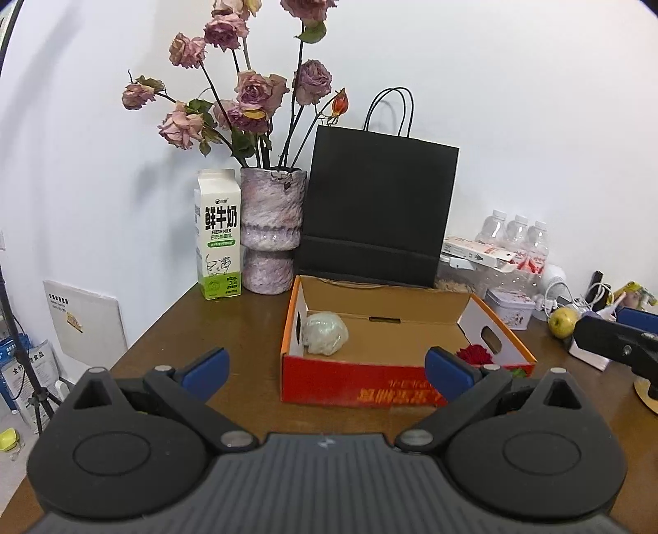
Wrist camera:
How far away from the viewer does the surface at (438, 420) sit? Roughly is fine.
About 7 centimetres from the camera.

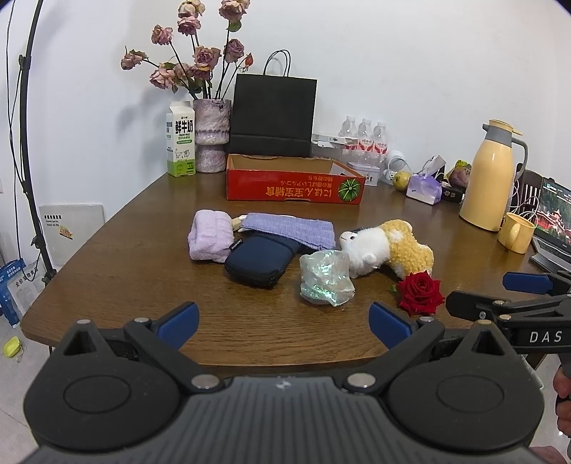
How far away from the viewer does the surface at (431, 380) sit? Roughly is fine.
About 5 centimetres from the camera.

